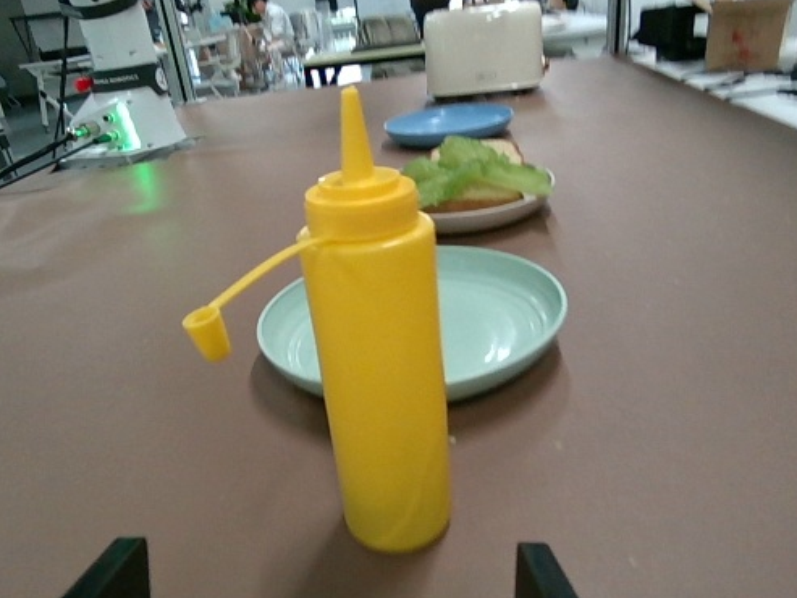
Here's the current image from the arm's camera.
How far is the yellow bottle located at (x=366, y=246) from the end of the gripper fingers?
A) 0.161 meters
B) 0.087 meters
B

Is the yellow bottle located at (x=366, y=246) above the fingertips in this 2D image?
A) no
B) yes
B

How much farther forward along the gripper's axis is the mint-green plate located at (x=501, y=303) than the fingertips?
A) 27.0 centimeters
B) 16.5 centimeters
A

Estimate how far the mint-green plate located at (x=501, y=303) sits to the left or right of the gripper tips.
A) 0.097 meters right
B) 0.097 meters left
A

